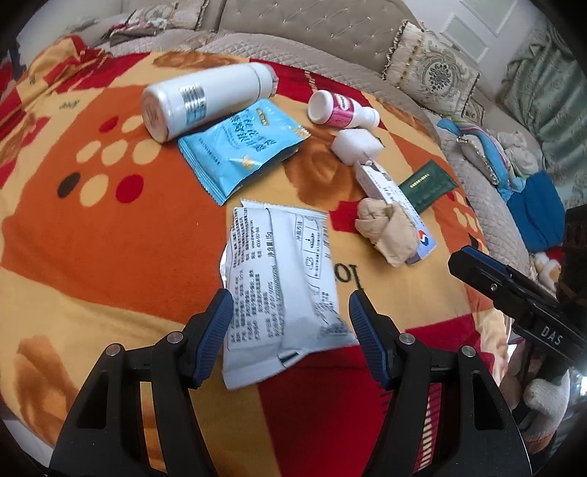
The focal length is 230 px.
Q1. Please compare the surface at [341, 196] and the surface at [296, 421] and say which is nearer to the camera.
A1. surface at [296, 421]

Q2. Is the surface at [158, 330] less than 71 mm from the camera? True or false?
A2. false

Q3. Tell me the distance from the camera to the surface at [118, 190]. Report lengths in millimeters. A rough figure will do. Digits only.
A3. 153

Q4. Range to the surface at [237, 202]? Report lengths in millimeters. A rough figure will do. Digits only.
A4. 184

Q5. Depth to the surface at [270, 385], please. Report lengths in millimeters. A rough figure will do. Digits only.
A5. 122

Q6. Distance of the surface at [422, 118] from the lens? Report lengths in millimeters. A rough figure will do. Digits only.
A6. 933

